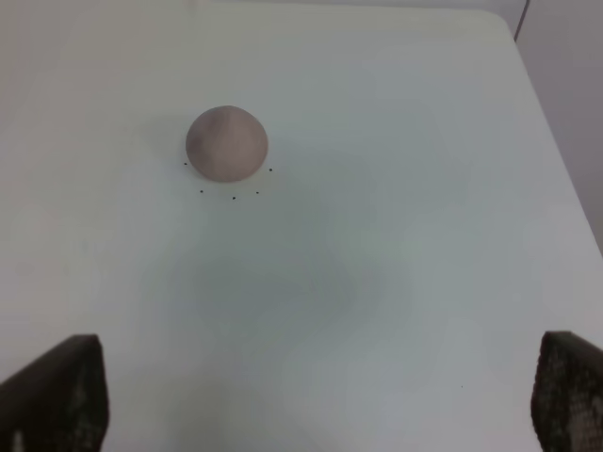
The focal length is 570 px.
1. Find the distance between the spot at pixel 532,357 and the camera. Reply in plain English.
About 39.5 cm.
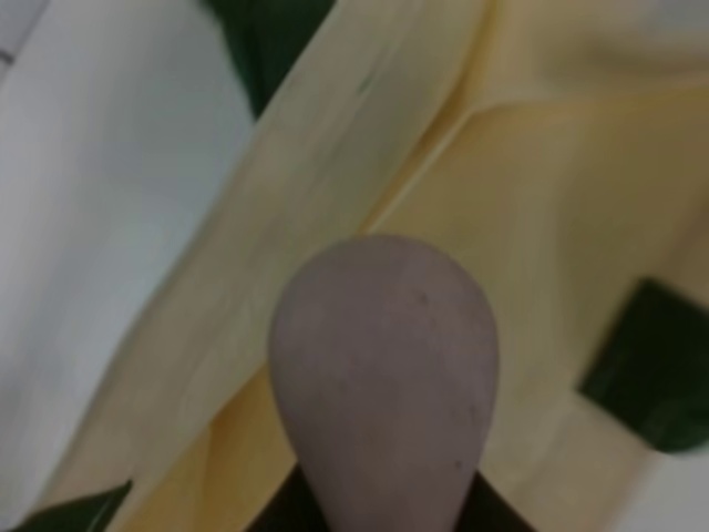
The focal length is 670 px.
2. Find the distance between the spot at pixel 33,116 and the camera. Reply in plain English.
About 49.2 cm.
